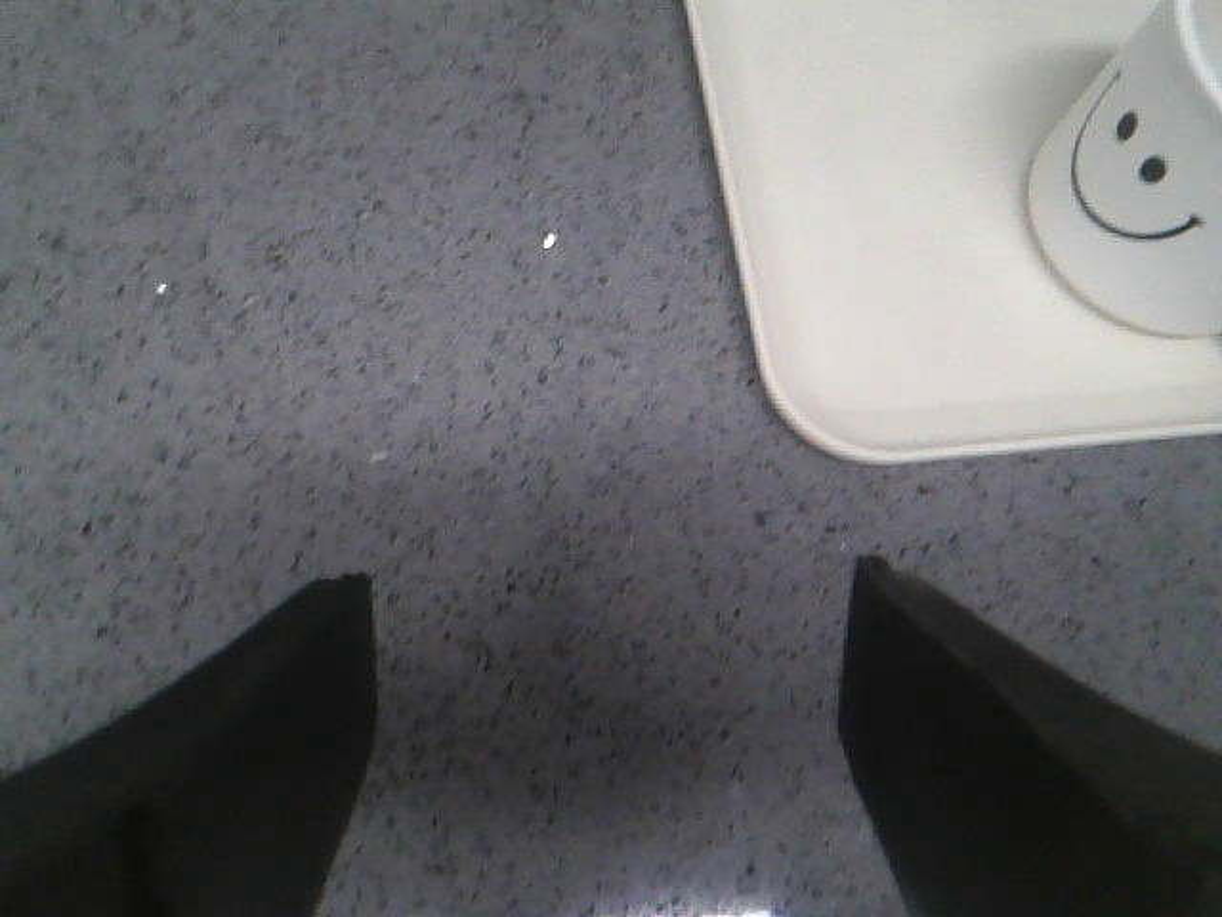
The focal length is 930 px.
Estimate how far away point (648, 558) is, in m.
0.257
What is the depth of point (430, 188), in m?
0.290
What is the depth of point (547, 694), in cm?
24.2
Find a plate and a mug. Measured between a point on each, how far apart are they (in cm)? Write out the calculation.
Plate: at (898, 251), depth ~ 29.9 cm
Mug: at (1142, 191), depth ~ 25.7 cm
Gap across the image ~ 5.4 cm
Depth gap = 29.9 - 25.7 = 4.2 cm
Distance = sqrt(gap across the image**2 + depth gap**2) = sqrt(5.4**2 + 4.2**2) = 6.8 cm
